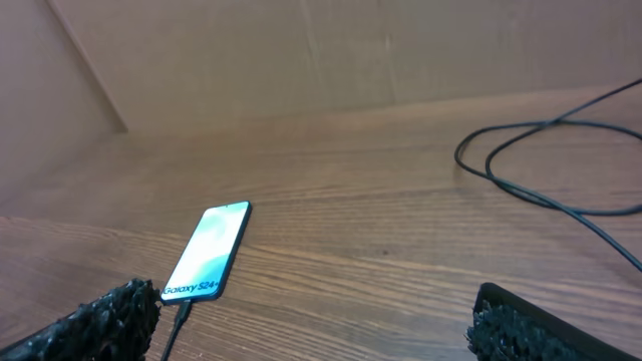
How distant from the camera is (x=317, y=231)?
15.40 inches

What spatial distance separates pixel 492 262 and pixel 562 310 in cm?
6.1

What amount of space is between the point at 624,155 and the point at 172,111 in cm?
91.8

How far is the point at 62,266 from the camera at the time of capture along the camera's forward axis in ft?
1.597

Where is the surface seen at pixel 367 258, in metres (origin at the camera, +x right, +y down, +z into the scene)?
(0.051, 0.082, 0.335)

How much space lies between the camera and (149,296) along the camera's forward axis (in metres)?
0.091

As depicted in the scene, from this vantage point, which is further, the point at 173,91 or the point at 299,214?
the point at 173,91

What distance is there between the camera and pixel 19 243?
1.938 ft

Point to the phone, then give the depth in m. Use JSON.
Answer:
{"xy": [209, 250], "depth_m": 0.405}

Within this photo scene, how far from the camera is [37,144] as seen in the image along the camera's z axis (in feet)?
2.870

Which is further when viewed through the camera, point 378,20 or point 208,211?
point 378,20

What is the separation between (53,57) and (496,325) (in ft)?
3.817

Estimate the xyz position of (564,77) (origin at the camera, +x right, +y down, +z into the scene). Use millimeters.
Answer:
(379, -156, 496)

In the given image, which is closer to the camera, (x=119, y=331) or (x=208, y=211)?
(x=119, y=331)

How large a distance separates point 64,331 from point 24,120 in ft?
3.543

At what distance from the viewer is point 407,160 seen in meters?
0.458

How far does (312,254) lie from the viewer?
0.362 meters

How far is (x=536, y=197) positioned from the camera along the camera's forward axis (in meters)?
0.335
